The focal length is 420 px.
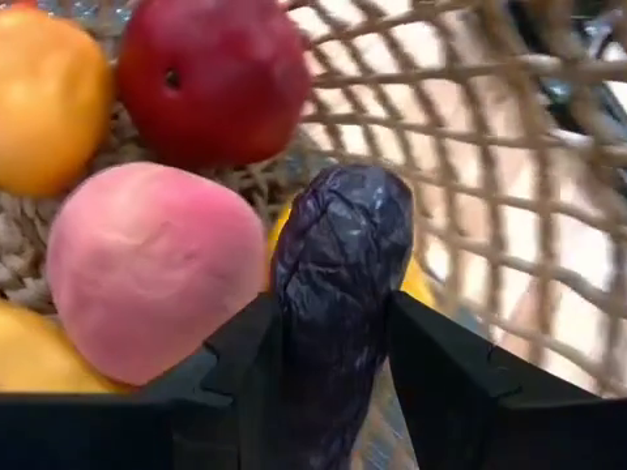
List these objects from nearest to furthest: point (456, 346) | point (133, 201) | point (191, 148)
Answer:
point (456, 346) → point (133, 201) → point (191, 148)

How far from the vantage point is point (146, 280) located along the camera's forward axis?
0.120 metres

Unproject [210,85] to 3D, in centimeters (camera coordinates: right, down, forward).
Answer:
(-3.6, -5.2, 14.6)

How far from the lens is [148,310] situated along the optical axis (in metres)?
0.121

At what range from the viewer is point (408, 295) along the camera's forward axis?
0.100 m

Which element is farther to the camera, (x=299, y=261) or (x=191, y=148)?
(x=191, y=148)

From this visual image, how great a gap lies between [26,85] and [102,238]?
5.9 centimetres

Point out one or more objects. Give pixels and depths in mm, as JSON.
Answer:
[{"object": "red fruit", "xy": [213, 72], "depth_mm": 145}, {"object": "purple eggplant", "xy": [337, 282], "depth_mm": 92}, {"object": "pink fruit", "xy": [149, 266], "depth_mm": 120}]

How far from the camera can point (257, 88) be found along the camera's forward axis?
151 millimetres

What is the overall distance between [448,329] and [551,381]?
0.068 feet

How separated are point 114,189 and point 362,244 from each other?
8.1cm

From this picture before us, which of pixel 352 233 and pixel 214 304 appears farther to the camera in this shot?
pixel 214 304

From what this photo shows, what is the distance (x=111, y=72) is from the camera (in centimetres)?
15.7

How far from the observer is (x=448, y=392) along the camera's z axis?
0.070 m

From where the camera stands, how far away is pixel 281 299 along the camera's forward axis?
0.098 m

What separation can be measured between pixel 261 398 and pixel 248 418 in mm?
10

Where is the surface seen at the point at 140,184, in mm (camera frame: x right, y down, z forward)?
(-53, -15, 128)

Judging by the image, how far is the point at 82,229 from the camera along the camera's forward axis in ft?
0.404
